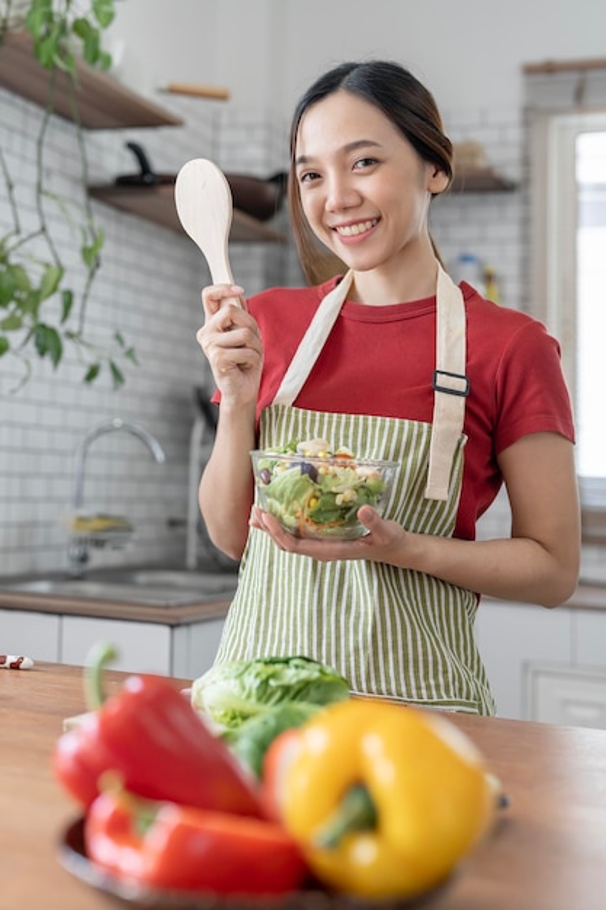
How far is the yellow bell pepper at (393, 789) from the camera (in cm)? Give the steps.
Edges: (264, 800), (496, 800)
Real size ≈ 12.1 cm
Size in pixels = 496 − 264 = 232 px
Focal length ≈ 1140 px
Distance = focal length × real size ÷ size in pixels = 1140 × 12.1 ÷ 232 = 59.5 cm
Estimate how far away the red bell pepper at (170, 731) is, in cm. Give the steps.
Edges: (57, 777), (247, 777)
Real size ≈ 10.9 cm
Size in pixels = 247 − 57 = 190 px
Distance = focal length × real size ÷ size in pixels = 1140 × 10.9 ÷ 190 = 65.4 cm
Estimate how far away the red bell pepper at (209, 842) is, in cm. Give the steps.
Edges: (85, 825), (304, 877)
Real size ≈ 11.8 cm
Size in pixels = √((304 − 85)² + (877 − 825)²) = 225 px
Distance = focal length × real size ÷ size in pixels = 1140 × 11.8 ÷ 225 = 59.8 cm
